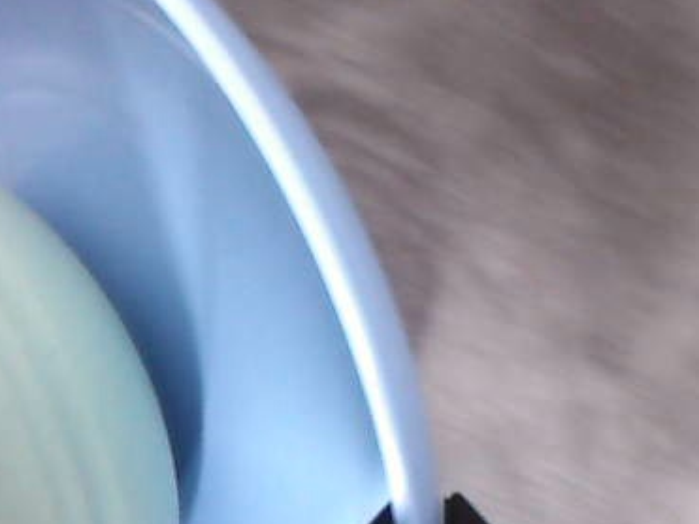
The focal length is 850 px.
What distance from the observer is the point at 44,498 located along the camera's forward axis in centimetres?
10.7

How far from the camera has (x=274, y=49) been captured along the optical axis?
0.189 metres

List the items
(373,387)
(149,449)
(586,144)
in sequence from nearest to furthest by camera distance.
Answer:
(373,387) < (149,449) < (586,144)

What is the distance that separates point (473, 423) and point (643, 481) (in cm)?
3.7

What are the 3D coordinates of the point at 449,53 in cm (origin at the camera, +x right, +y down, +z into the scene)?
(1.9, -3.9, 16.4)

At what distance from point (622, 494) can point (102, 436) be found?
0.096m

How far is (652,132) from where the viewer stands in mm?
143

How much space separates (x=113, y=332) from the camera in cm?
13.5

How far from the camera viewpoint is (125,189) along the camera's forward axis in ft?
0.515

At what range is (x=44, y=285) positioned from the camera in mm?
125

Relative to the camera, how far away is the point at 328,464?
0.140 m

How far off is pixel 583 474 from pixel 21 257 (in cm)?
10.7

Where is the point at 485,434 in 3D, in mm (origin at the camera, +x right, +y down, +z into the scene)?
(28, 36, 174)

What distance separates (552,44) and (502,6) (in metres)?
0.012

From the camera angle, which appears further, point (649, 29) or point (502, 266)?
point (502, 266)

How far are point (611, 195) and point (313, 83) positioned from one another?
0.070 metres

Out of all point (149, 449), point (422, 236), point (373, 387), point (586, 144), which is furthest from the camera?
point (422, 236)

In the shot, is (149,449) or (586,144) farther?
(586,144)

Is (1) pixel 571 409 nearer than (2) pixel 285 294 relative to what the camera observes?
No

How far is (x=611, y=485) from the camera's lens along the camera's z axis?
0.518 ft

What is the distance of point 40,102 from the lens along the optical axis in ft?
0.531

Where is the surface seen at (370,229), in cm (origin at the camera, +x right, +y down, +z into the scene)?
(0.4, -0.7, 18.2)

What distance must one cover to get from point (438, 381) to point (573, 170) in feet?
0.177
